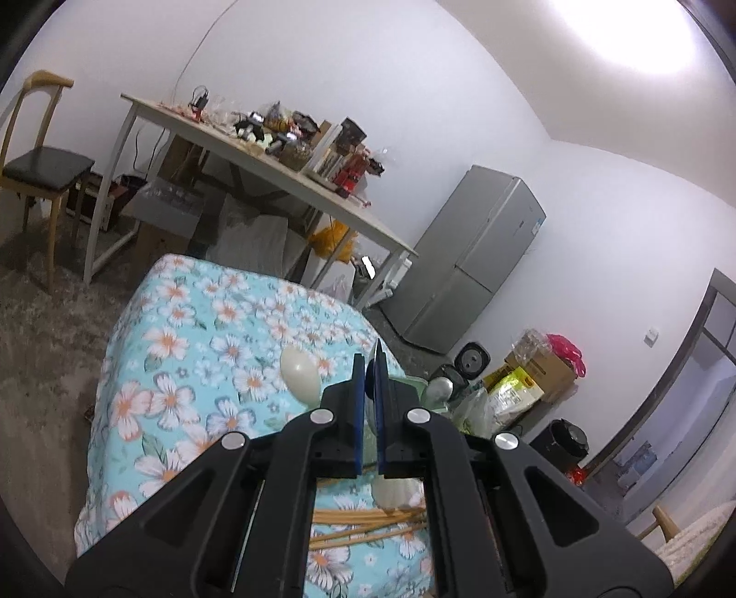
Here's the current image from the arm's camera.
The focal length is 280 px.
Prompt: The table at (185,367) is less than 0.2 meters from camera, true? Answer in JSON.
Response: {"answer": false}

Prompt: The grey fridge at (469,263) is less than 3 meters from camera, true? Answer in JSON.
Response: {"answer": true}

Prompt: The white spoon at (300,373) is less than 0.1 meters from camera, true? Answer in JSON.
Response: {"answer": false}

